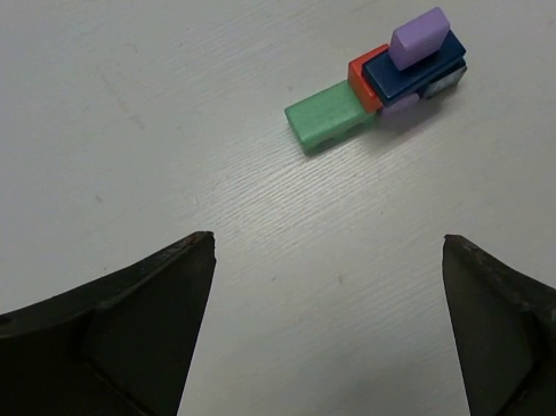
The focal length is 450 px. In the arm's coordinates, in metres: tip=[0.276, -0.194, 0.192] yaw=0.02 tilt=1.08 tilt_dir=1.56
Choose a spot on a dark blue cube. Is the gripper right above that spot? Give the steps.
Dark blue cube: at (392, 83)
Spot straight below the gripper: (324, 263)
Gap right in the image ≈ 0.040 m
Gap up in the image ≈ 0.106 m
Image right, in the arm's axes = (cos(yaw), sin(yaw)) = (cos(0.02), sin(0.02)) = (1.000, 0.020)
Image up, in the arm's axes = (-sin(yaw), cos(yaw)) = (-0.020, 1.000)
Move = gap right * image right + gap up * image up = 0.040 * (1.000, 0.020) + 0.106 * (-0.020, 1.000) = (0.038, 0.107) m
New position = tip + move = (0.276, -0.194) + (0.038, 0.107) = (0.314, -0.087) m
Distance to move = sqrt(0.038^2 + 0.107^2) = 0.114 m
Lined up (within 0.02 m)? 0.114 >= 0.02, so no
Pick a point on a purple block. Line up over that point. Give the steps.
Purple block: at (417, 40)
Spot straight below the gripper: (324, 263)
Gap right in the image ≈ 0.049 m
Gap up in the image ≈ 0.119 m
Image right, in the arm's axes = (cos(yaw), sin(yaw)) = (cos(0.02), sin(0.02)) = (1.000, 0.020)
Image up, in the arm's axes = (-sin(yaw), cos(yaw)) = (-0.020, 1.000)
Move = gap right * image right + gap up * image up = 0.049 * (1.000, 0.020) + 0.119 * (-0.020, 1.000) = (0.047, 0.120) m
New position = tip + move = (0.276, -0.194) + (0.047, 0.120) = (0.323, -0.074) m
Distance to move = sqrt(0.047^2 + 0.120^2) = 0.129 m
Lined up to begin with (within 0.02 m)? 0.129 >= 0.02, so no
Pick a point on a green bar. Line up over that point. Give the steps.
Green bar: at (331, 112)
Spot straight below the gripper: (324, 263)
Gap right in the image ≈ 0.003 m
Gap up in the image ≈ 0.105 m
Image right, in the arm's axes = (cos(yaw), sin(yaw)) = (cos(0.02), sin(0.02)) = (1.000, 0.020)
Image up, in the arm's axes = (-sin(yaw), cos(yaw)) = (-0.020, 1.000)
Move = gap right * image right + gap up * image up = 0.003 * (1.000, 0.020) + 0.105 * (-0.020, 1.000) = (0.001, 0.105) m
New position = tip + move = (0.276, -0.194) + (0.001, 0.105) = (0.277, -0.089) m
Distance to move = sqrt(0.001^2 + 0.105^2) = 0.105 m
Lined up to begin with (within 0.02 m)? 0.105 >= 0.02, so no
